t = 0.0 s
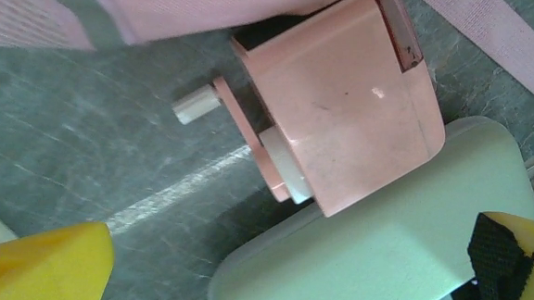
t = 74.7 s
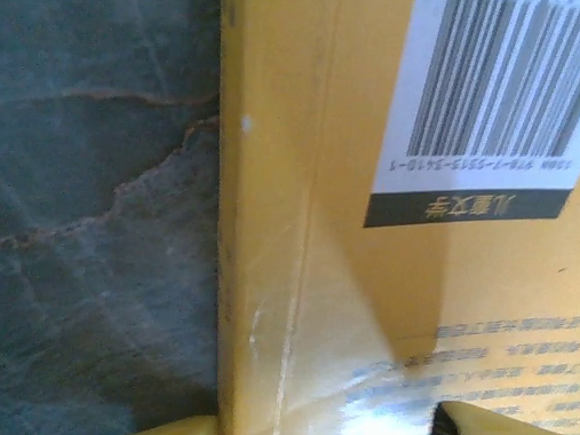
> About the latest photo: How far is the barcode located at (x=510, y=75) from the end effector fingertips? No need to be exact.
The barcode located at (x=510, y=75) is 73 millimeters away.
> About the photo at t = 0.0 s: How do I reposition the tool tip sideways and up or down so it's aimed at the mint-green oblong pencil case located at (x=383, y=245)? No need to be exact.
Move the gripper 43 millimeters right and 62 millimeters down.
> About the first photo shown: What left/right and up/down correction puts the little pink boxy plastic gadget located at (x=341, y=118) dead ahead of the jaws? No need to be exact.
Translate 18 millimeters right and 7 millimeters up.
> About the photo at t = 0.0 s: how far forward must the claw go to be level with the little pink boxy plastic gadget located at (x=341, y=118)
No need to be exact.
Roughly 47 millimeters.
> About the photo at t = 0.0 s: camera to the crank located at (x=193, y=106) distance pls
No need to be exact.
163 millimeters from the camera.
